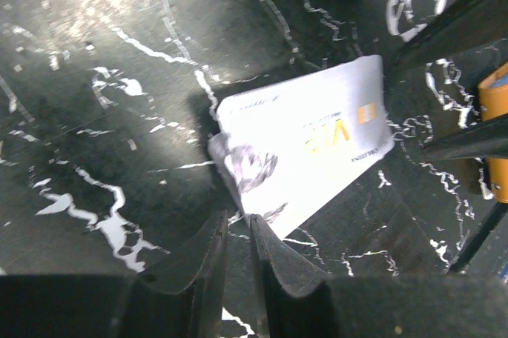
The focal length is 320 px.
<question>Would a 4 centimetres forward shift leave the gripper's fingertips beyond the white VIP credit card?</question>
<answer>Yes.</answer>
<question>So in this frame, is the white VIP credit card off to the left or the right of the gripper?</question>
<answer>Right.</answer>
